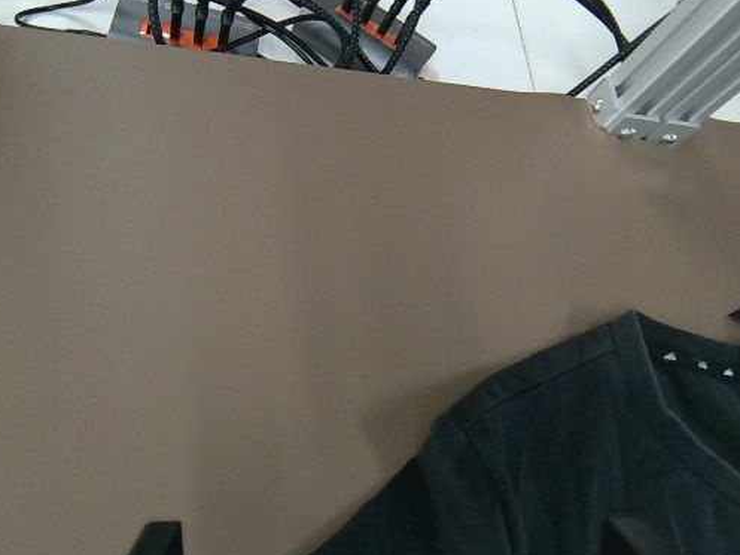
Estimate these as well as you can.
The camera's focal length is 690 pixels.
Which is at less depth: the spot at column 110, row 60 or the spot at column 614, row 313? -> The spot at column 110, row 60, it seems.
whether the spot at column 52, row 0 is farther from the viewer than the spot at column 344, row 183
Answer yes or no. -> yes
Tell me which of the spot at column 154, row 342 and the spot at column 675, row 546 sits nearer to the lens. -> The spot at column 154, row 342 sits closer.
